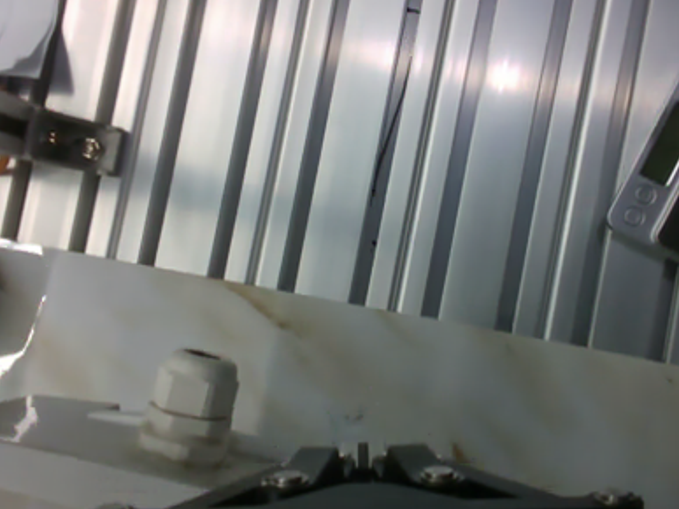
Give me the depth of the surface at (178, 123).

It's roughly 45.0 cm from the lens.

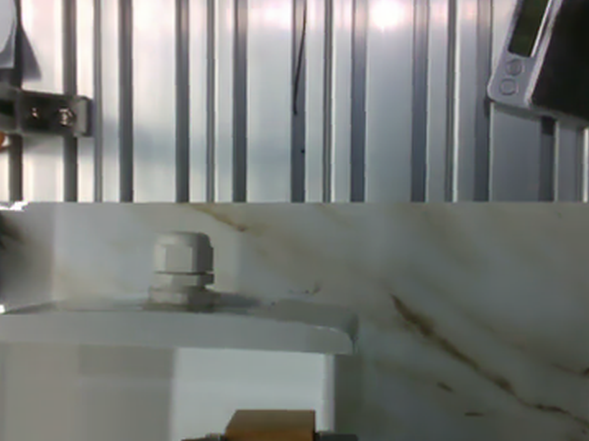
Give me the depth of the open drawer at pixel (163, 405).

It's roughly 39.6 cm from the lens.

